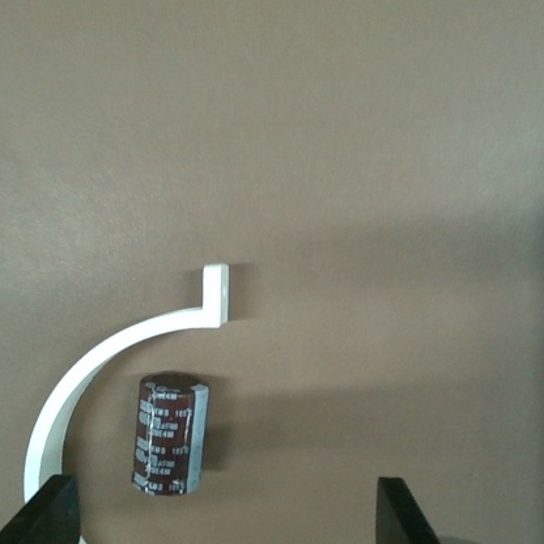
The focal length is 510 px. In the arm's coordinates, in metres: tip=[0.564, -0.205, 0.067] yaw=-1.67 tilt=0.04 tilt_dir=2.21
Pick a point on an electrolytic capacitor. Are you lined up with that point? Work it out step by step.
Electrolytic capacitor: at (170, 434)
Going straight down, the gripper lands at: (241, 428)
Offset right in the image ≈ -0.027 m
Offset up in the image ≈ 0.008 m
Image right, in the arm's axes = (cos(yaw), sin(yaw)) = (cos(-1.67), sin(-1.67)) = (-0.099, -0.995)
Image up, in the arm's axes = (-sin(yaw), cos(yaw)) = (0.995, -0.099)
Move = offset right · image right + offset up · image up = -0.027 · (-0.099, -0.995) + 0.008 · (0.995, -0.099) = (0.011, 0.026) m
Goal = tip + move = (0.564, -0.205) + (0.011, 0.026) = (0.575, -0.179) m
Distance to move = √(0.011² + 0.026²) = 0.028 m
Lined up (within 0.02 m)? 0.028 ≥ 0.02, so no
